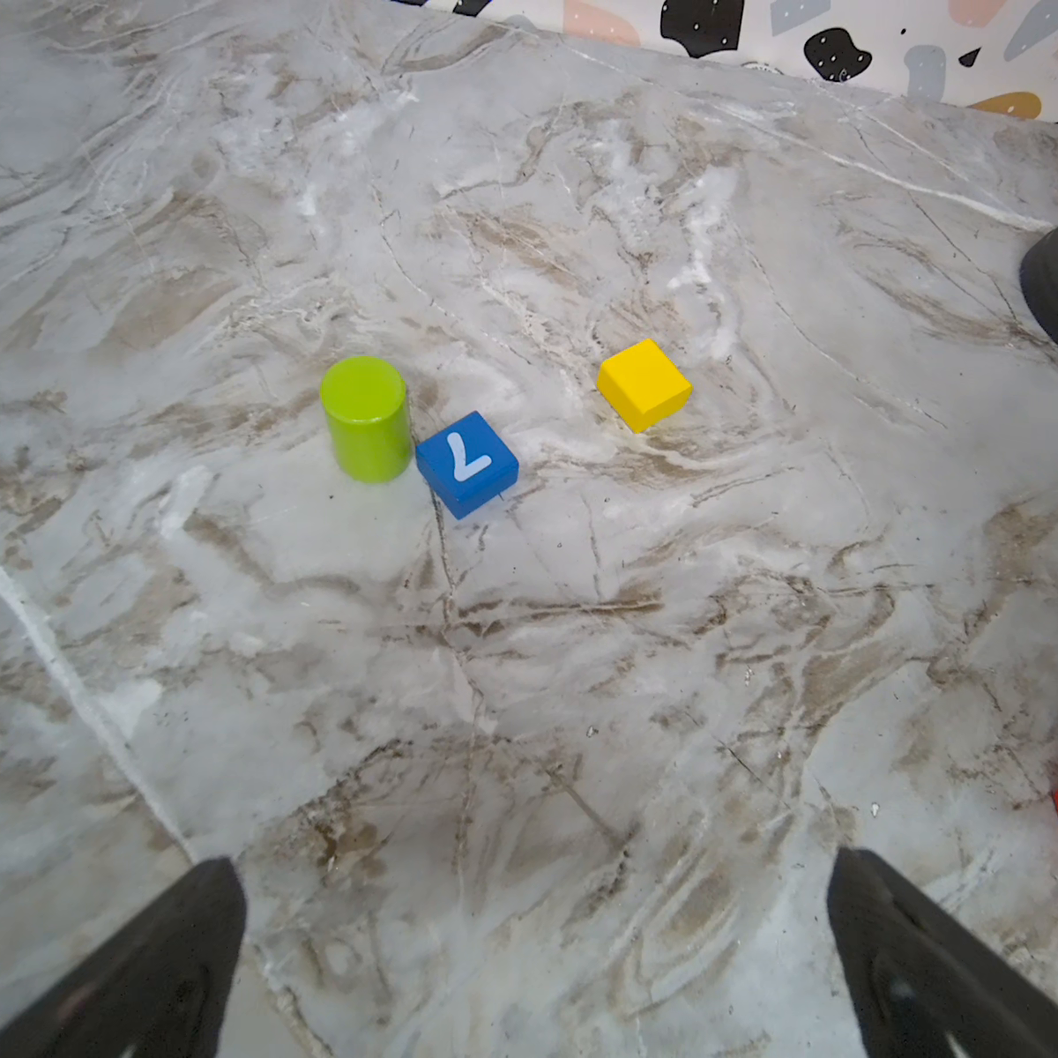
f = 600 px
**Which way would a fan aimed from the blue cube seen at (x=465, y=460) at the yellow wooden cube seen at (x=642, y=383) push the air, left or right as seen by the camera?**
Right

**Along the image's horizontal, which way should someone push the lime cylinder seen at (x=366, y=398) to move it toward the yellow wooden cube seen at (x=642, y=383), left or right?**
Right

**For the lime cylinder seen at (x=366, y=398) to be kept by the crop, which half of the frame should be trimmed off, left or right?**
Right

